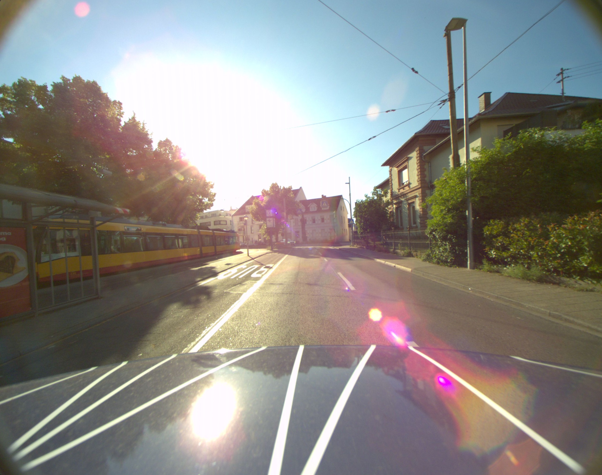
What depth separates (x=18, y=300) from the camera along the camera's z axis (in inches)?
167

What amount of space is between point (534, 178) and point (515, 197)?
73 cm

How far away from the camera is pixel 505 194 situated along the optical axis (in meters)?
7.46

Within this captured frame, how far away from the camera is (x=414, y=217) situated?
60.0 ft

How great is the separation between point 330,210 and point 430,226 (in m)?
48.1

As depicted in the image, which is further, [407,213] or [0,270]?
[407,213]

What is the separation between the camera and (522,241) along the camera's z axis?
5713 millimetres

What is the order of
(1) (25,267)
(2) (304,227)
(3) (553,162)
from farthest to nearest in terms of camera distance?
(2) (304,227)
(3) (553,162)
(1) (25,267)

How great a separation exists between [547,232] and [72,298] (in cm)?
1382

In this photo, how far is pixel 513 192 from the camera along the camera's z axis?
7140 millimetres

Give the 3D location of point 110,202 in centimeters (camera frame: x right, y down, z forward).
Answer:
(-1446, -280, 1591)

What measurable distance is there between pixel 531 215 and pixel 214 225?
77710 mm

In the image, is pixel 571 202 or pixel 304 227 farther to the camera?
pixel 304 227

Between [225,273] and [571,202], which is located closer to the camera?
[571,202]

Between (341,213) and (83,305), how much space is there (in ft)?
190

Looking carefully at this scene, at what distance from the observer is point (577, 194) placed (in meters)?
6.95

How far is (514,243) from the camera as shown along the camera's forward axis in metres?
5.90

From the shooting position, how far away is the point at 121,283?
9783 millimetres

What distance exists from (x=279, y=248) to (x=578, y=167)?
28094mm

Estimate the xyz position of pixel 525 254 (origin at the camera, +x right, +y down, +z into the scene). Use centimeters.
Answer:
(593, 38, 561)

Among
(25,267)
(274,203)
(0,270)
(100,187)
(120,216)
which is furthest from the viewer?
(274,203)

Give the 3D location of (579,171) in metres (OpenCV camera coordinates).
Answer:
(8.26, -2.05, 6.30)

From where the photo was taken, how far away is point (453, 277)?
725 cm
